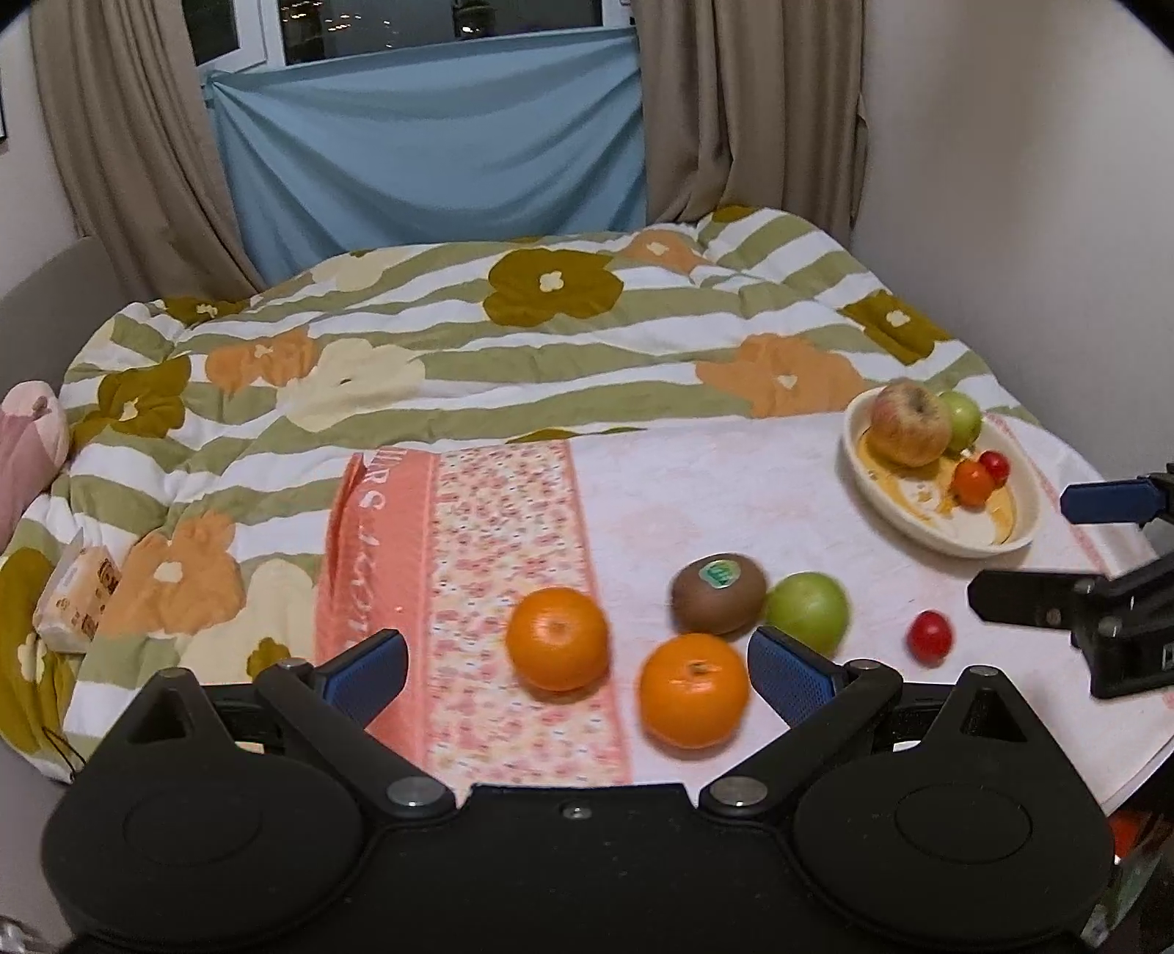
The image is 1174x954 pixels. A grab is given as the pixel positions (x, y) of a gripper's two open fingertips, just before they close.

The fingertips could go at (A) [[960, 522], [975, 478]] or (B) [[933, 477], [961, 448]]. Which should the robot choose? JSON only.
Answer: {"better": "A", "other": "slips"}

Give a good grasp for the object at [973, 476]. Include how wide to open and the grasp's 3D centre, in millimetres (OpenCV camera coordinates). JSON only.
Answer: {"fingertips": [[951, 468], [979, 528]], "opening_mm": 70, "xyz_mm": [326, -11, 379]}

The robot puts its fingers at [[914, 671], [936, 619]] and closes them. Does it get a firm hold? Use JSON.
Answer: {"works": true}

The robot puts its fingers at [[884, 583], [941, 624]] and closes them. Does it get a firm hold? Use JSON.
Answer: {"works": false, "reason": "slips"}

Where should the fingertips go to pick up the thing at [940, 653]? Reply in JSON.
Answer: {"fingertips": [[881, 636], [965, 644]]}

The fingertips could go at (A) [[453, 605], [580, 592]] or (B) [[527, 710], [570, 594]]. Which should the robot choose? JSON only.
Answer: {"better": "B", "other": "slips"}

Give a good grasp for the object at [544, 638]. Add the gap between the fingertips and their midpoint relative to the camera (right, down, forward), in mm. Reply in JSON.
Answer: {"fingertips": [[492, 661], [627, 641]], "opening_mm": 79, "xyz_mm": [-10, 82, 308]}

